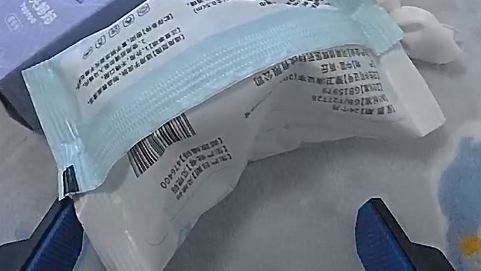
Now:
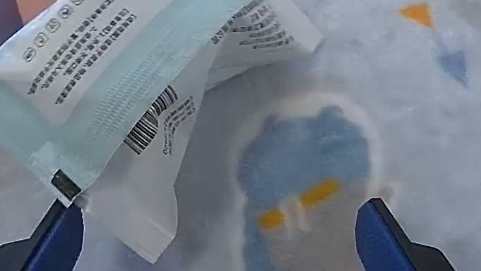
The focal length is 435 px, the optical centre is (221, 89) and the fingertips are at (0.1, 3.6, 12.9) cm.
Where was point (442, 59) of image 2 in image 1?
out of view
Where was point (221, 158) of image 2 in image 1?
[423, 178]
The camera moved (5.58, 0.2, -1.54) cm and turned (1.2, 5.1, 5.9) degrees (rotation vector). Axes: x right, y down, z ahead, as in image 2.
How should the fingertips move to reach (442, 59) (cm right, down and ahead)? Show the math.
In image 1: out of view, so can't triangulate
Estimated depth ≈ 15.8 cm
Right of the camera ≈ 8.9 cm
Down from the camera ≈ -1.2 cm
Offset = (right, down, depth) - fingertips = (8.9, -1.2, 15.8) - (0.1, 3.6, 12.9) = (8.8, -4.8, 2.9) cm
If I closed now, would that point be between the fingertips? no
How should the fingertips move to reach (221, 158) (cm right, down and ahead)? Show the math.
In image 1: (423, 178)
Lens distortion: too large to triangulate
Estimated depth ≈ 14.6 cm
Right of the camera = (x - centre x) · depth / focal length = (221 - 221) · 14.6 / 435 = 0.0 cm
Down from the camera = (y - centre y) · depth / focal length = (158 - 89) · 14.6 / 435 = 2.3 cm
Offset = (right, down, depth) - fingertips = (0.0, 2.3, 14.6) - (0.1, 3.6, 12.9) = (-0.1, -1.3, 1.7) cm
If I closed now, would that point be between the fingertips? no
